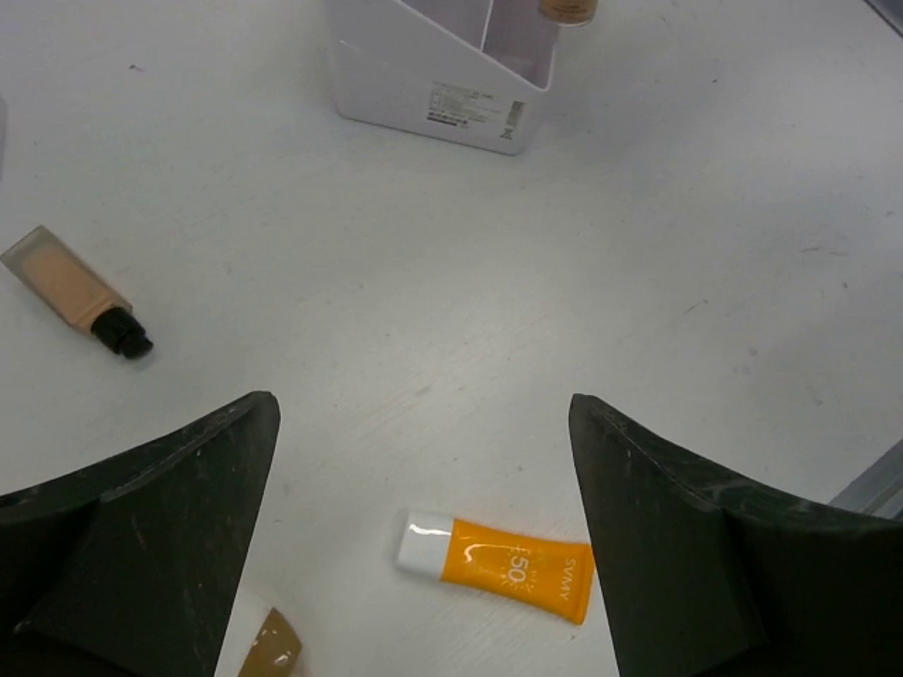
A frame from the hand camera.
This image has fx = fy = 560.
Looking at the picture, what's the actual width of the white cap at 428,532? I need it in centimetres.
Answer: 2.7 centimeters
